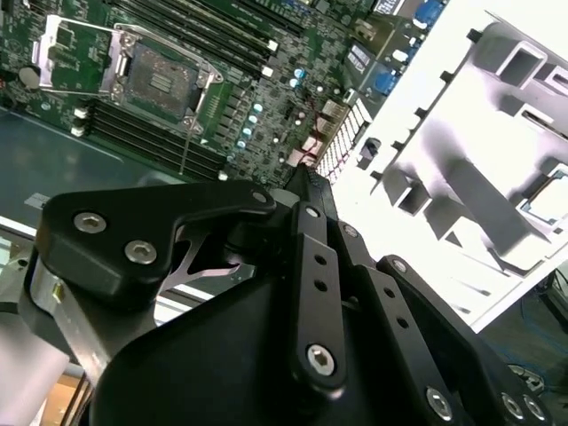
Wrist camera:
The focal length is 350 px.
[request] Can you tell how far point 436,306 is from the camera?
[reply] 10.5 cm
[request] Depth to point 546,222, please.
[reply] 39.3 cm
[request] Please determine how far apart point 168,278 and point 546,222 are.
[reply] 44.4 cm
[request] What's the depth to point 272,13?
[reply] 29.6 cm
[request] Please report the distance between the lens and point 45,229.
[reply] 7.0 cm
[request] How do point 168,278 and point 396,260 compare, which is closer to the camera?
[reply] point 168,278
